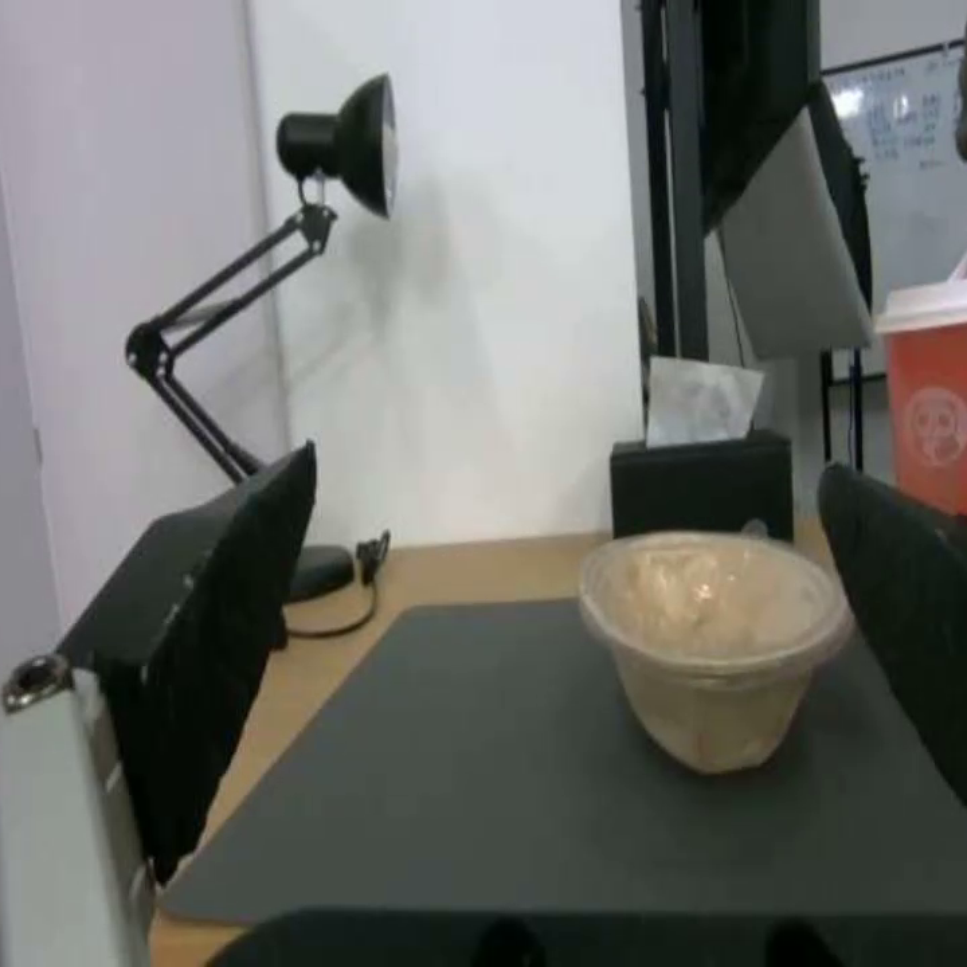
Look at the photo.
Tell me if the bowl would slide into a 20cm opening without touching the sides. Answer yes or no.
Yes.
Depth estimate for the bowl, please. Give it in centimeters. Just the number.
44.6
